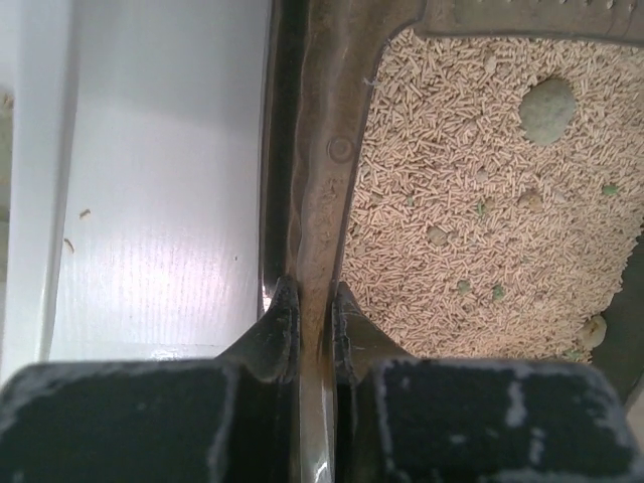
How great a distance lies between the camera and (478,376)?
0.033m

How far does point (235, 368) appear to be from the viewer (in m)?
0.041

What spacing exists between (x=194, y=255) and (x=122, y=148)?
0.061m

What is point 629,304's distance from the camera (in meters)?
0.261

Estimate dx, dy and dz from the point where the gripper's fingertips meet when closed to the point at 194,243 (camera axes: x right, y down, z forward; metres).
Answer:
(-0.064, -0.018, 0.051)

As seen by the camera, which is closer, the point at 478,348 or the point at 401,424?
the point at 401,424

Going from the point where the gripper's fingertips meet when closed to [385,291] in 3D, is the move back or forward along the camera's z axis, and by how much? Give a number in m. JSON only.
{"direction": "forward", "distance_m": 0.069}

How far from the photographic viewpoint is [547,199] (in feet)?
0.704

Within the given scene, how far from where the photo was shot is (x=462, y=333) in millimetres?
246

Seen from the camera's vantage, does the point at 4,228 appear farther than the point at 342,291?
Yes

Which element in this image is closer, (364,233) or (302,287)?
(302,287)

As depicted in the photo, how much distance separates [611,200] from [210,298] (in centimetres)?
23.6

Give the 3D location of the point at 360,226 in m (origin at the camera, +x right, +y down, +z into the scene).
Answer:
(0.018, -0.008, 0.195)

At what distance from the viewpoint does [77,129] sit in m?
0.164

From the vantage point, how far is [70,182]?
6.80 inches

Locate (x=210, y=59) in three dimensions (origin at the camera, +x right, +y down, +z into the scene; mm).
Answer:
(-49, -78, 167)

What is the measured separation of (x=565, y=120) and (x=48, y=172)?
9.63 inches

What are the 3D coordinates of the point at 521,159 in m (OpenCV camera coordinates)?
(0.101, -0.043, 0.200)

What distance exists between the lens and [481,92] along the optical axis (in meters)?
0.178

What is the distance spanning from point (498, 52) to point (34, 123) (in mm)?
199

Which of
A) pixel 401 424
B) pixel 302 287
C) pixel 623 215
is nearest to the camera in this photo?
pixel 401 424

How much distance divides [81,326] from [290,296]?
0.144 metres

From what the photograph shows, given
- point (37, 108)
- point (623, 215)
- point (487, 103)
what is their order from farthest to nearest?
1. point (623, 215)
2. point (487, 103)
3. point (37, 108)

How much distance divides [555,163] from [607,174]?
37 mm

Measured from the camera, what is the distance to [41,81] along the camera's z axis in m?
0.154

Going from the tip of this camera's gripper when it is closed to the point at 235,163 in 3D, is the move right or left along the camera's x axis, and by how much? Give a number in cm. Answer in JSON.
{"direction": "left", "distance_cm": 4.1}

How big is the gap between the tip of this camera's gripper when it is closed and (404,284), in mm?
82
